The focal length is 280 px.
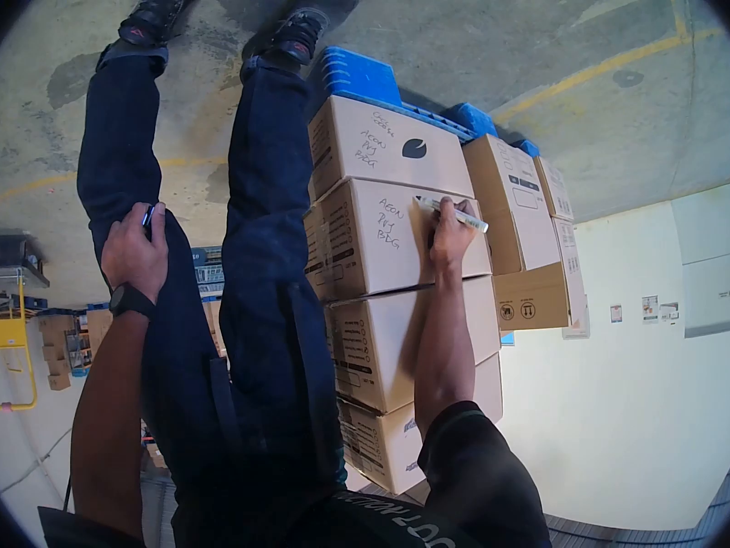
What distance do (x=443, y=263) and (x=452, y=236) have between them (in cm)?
4.8

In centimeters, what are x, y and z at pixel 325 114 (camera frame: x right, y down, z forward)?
(-7.5, -29.6, 46.2)

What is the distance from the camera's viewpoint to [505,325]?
0.992 metres

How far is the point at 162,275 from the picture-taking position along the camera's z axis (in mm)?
290

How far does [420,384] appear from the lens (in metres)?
0.374

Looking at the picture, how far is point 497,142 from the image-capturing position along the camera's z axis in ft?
2.149

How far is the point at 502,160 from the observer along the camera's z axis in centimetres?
64.8

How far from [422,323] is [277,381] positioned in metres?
0.237

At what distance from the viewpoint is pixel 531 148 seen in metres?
0.985

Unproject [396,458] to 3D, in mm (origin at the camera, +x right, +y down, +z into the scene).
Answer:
(51, 308, 395)

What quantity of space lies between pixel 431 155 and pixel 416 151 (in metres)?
0.048

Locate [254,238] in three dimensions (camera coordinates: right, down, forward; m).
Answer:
(-0.154, -0.049, 0.370)

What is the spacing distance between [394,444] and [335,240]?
35.6 cm

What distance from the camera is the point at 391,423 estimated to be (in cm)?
40.2

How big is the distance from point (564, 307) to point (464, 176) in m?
0.613

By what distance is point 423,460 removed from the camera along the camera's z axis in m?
0.281

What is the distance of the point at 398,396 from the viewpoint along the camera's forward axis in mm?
409

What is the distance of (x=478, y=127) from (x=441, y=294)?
590 millimetres
